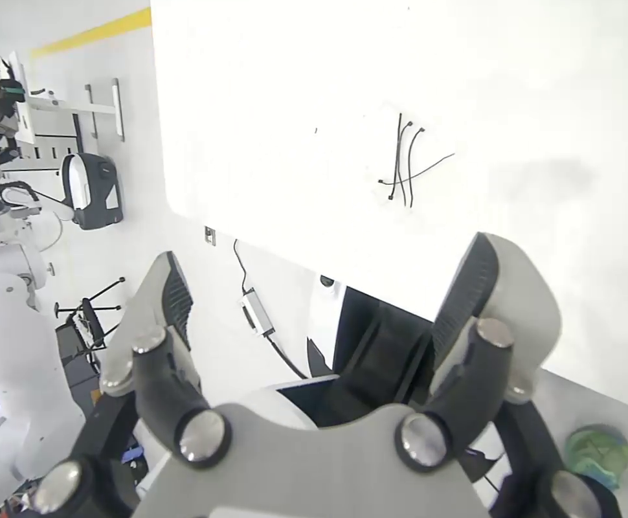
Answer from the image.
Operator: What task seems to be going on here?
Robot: The gripper seems to be getting ready to pick up the thin black strips lying on the white surface.
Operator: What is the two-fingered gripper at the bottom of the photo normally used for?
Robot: It is used to grasp, hold and move objects.
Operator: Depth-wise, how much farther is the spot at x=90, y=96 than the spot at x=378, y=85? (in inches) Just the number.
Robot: 87.3
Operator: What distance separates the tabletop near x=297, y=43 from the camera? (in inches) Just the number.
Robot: 14.4
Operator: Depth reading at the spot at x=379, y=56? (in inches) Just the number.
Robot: 12.0
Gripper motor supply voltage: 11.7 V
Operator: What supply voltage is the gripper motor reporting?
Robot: 11.7 V
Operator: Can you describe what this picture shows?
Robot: A grey and black two-fingered gripper is seen near a white table with a few thin black strips on it, with a pale floor, a cable and other equipment around it.
